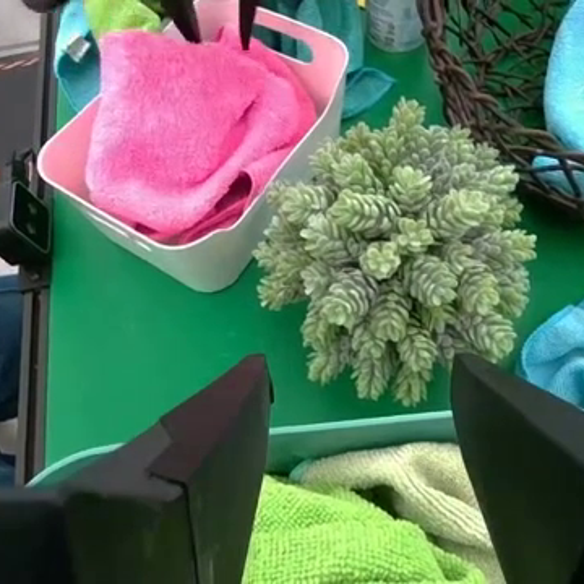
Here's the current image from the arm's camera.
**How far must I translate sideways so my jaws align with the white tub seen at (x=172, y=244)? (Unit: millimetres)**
101mm to the left

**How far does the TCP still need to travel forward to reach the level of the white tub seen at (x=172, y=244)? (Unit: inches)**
8.9in

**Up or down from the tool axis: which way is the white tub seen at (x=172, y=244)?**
down

